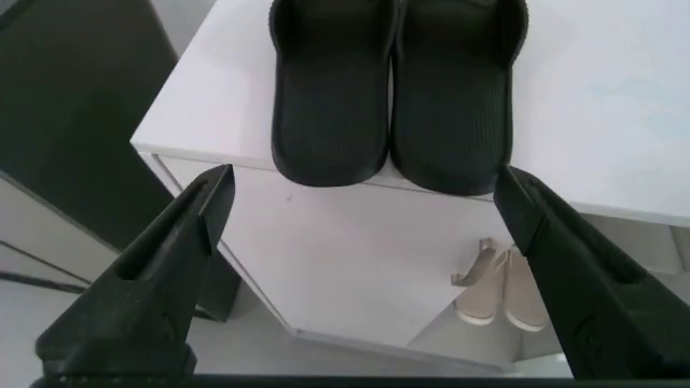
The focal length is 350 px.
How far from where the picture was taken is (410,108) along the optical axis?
0.876 ft

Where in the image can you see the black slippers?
(334,102)

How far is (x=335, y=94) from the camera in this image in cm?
27.4

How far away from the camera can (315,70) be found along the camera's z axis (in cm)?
28.2

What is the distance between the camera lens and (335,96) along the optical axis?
27.4 cm

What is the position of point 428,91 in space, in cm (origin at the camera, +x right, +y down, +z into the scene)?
(6.7, -7.9, 27.3)

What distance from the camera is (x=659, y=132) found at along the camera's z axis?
11.44 inches

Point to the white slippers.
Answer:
(498, 296)

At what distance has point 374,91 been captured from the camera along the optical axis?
0.902ft

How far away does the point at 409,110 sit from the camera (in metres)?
0.266

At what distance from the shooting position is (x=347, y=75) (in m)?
0.281
